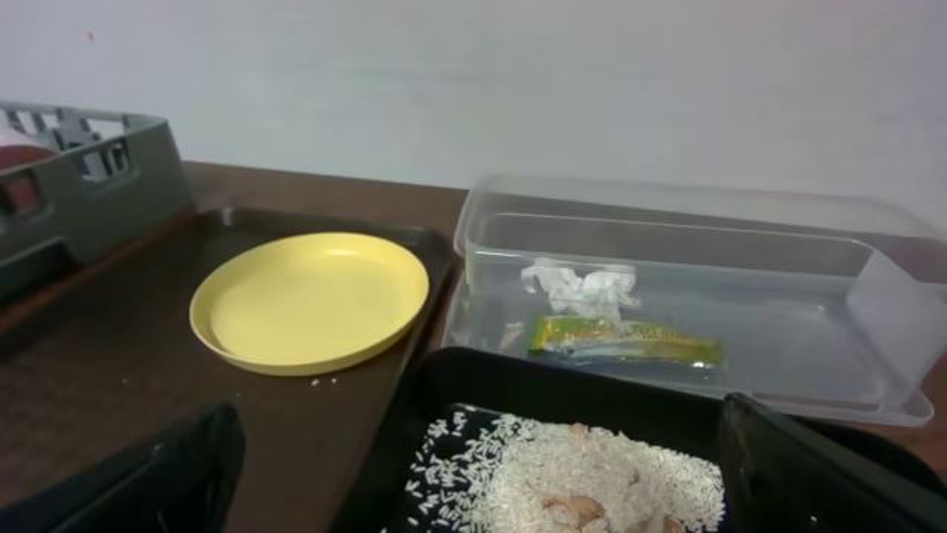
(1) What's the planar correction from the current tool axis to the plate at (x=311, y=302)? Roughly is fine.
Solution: Left 13 centimetres / down 12 centimetres
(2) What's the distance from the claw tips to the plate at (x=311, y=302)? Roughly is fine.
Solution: Around 33 centimetres
